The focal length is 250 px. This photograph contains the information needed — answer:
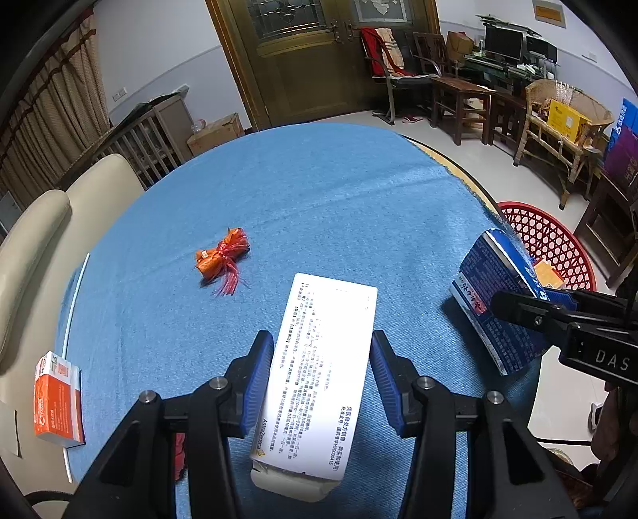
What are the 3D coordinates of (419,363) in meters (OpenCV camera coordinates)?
(0.078, 0.068, 0.168)

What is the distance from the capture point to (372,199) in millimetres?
290

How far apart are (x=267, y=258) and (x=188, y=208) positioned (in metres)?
0.243

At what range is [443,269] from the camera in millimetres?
210

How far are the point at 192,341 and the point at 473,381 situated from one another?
26.0cm

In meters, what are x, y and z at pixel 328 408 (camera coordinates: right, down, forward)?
(0.004, 0.058, 0.095)

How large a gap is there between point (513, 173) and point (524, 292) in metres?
1.773

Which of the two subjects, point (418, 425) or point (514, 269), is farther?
point (514, 269)

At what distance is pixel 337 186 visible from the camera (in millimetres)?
320

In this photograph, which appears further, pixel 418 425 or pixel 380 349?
pixel 380 349

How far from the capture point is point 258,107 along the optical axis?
1.959m

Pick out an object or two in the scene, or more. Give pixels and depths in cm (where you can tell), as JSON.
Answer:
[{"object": "cream chair", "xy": [39, 222]}, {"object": "white medicine box", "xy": [319, 371], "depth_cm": 10.4}, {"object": "blue cloth", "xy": [319, 199], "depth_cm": 31.0}, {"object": "orange wrapper", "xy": [221, 259], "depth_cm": 25.5}]

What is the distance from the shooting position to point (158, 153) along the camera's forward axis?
4.884 feet

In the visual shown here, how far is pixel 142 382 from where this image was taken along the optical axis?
0.665 feet

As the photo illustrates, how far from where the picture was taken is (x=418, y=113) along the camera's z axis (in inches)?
75.85

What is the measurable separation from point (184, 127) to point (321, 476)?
7.944ft

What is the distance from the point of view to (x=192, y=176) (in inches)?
19.29

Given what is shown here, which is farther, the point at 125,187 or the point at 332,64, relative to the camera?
the point at 332,64
